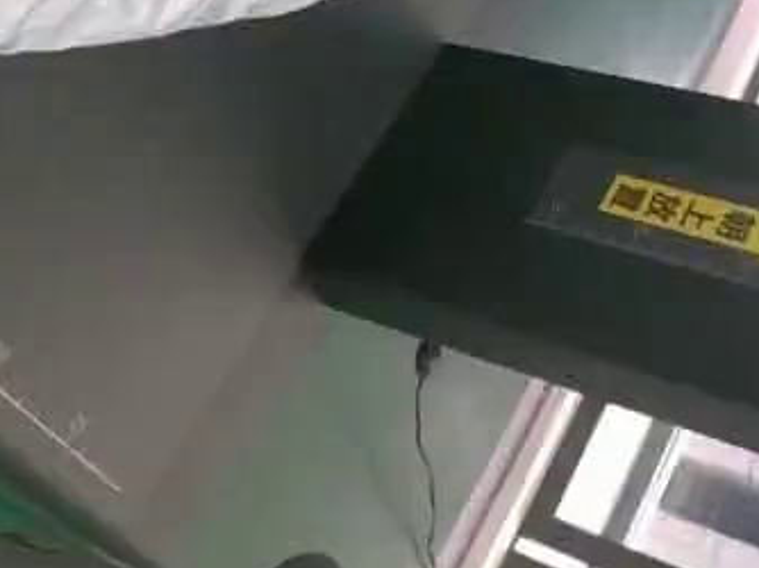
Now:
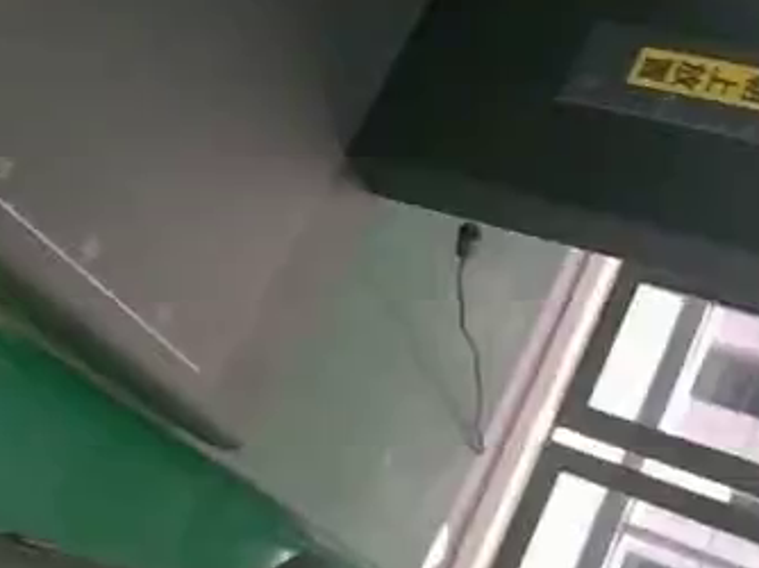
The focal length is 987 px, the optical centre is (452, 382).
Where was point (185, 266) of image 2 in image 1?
[110, 375]
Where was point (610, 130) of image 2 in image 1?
[578, 257]
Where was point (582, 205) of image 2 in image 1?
[545, 335]
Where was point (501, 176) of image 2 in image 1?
[461, 297]
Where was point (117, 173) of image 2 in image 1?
[36, 274]
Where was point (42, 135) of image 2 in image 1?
out of view
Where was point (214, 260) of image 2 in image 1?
[145, 369]
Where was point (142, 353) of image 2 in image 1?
[52, 467]
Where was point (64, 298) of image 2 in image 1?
out of view
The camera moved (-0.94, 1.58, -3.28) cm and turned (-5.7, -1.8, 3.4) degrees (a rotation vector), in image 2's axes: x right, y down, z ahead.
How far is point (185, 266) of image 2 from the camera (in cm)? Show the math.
Same point in image 1: (110, 375)
Lens distortion: small
Corrected for the turn = (110, 375) rotated by (5.7, 1.8, -3.4) degrees = (140, 296)
Parallax in x = 140 - 185 = -45 px
Pixels from centre = 140 - 452 = -312 px
Depth = (focal length * move right - pixels from centre * move ahead) / parallax = (987 * (-0.94) - (-312) * (-3.28)) / (-45) = (-927.78 - 1023.36) / (-45) = -1951.14 / (-45) = 43.4 cm
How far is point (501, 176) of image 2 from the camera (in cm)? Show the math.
Same point in image 1: (461, 297)
Lens distortion: small
Corrected for the turn = (461, 297) rotated by (5.7, 1.8, -3.4) degrees = (484, 196)
Parallax in y = 196 - 176 = 20 px
Pixels from centre = 196 - 382 = -186 px
Depth = (focal length * move down - pixels from centre * move ahead) / parallax = (987 * 1.58 - (-186) * (-3.28)) / 20 = (1559.46 - 610.08) / 20 = 949.38 / 20 = 47.5 cm
